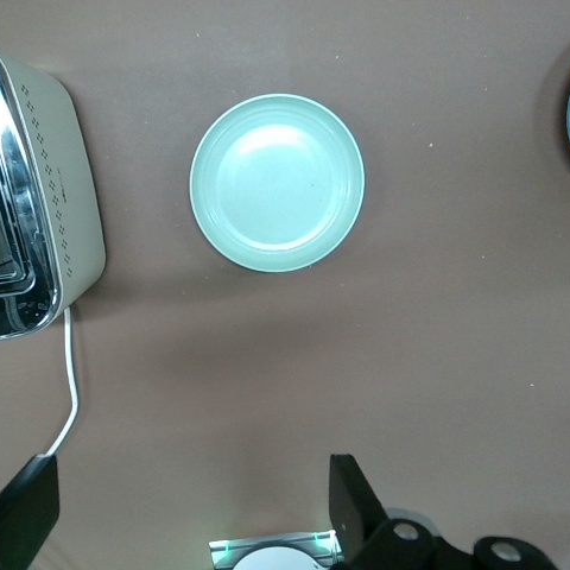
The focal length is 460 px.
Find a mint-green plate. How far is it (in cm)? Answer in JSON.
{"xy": [277, 166], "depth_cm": 53.4}
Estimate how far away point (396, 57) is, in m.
0.510
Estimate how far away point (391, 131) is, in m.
0.530
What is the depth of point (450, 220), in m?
0.557
